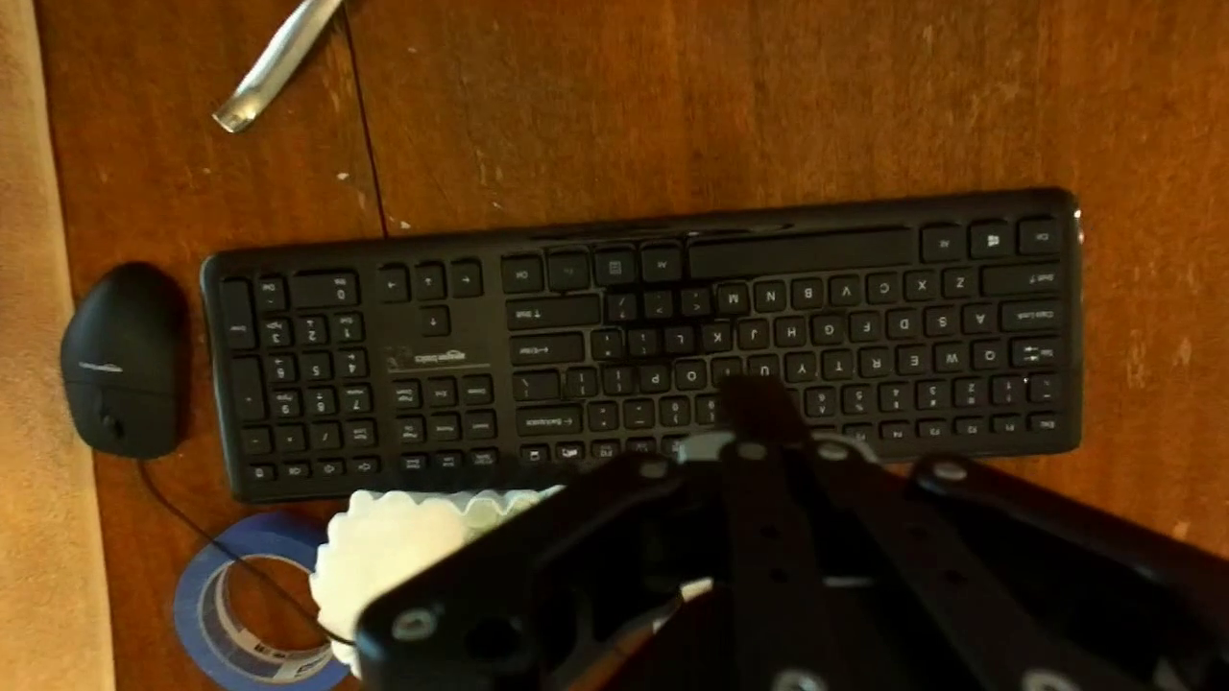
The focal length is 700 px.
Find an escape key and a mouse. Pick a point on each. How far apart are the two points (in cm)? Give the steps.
Escape key: at (1048, 423), depth ≈ 36.1 cm
Mouse: at (126, 361), depth ≈ 36.6 cm
Difference across the image ≈ 47.6 cm
Depth difference = 36.6 − 36.1 = 0.5 cm
Straight-line distance = √(difference across the image² + depth difference²) = √(47.6² + 0.5²) = 47.6 cm
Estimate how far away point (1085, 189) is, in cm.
35.9
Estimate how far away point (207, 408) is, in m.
0.396
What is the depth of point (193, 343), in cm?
38.8
